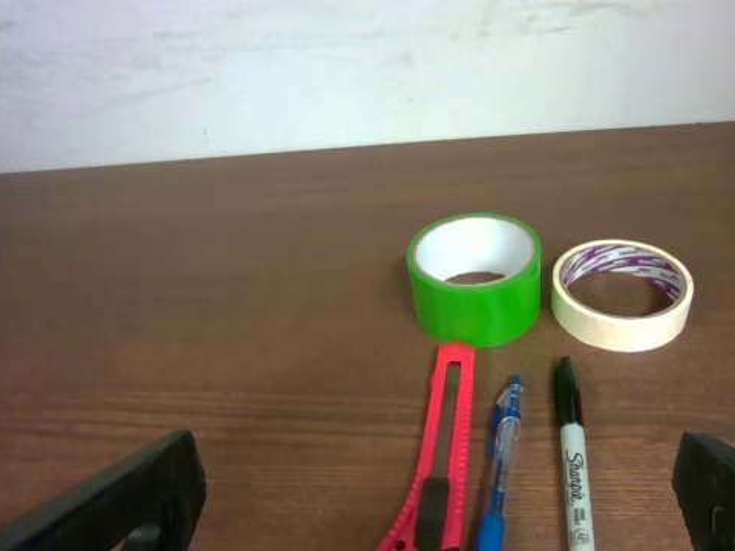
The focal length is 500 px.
Q: Would shifting the gripper slightly leftward, as seen by the camera, bring it nearer to the tan tape roll?
A: No
Q: Would lifting the tan tape roll straight up in the picture leave it on the left side of the image?
A: No
